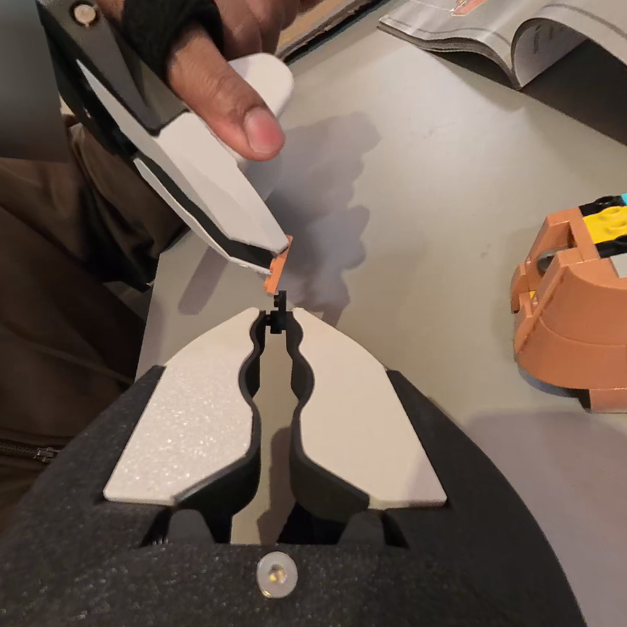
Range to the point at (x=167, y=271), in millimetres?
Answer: It's roughly 346 millimetres from the lens.
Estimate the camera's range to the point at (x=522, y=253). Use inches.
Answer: About 6.2 inches from the camera.
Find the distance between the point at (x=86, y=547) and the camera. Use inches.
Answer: Roughly 2.0 inches from the viewpoint.
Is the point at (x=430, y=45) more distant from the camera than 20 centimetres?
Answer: Yes.
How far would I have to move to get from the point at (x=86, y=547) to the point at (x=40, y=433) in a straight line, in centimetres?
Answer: Around 26.1 centimetres.
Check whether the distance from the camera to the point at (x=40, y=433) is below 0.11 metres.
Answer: No.
